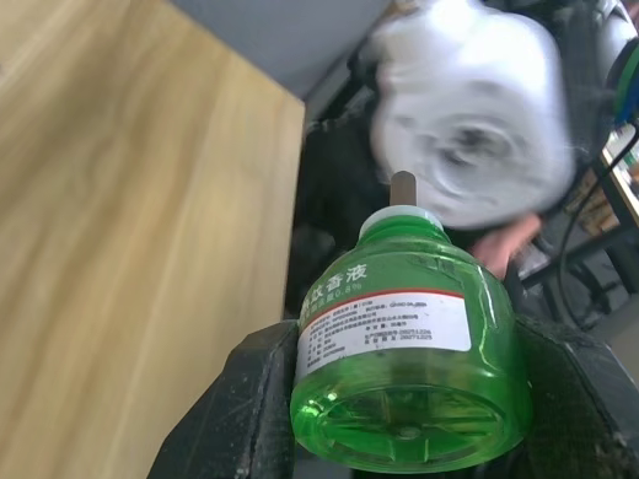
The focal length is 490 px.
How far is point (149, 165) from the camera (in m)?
0.385
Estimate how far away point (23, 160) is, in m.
0.318
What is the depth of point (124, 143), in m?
0.380
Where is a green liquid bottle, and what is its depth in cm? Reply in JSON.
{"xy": [411, 381], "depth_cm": 7.1}
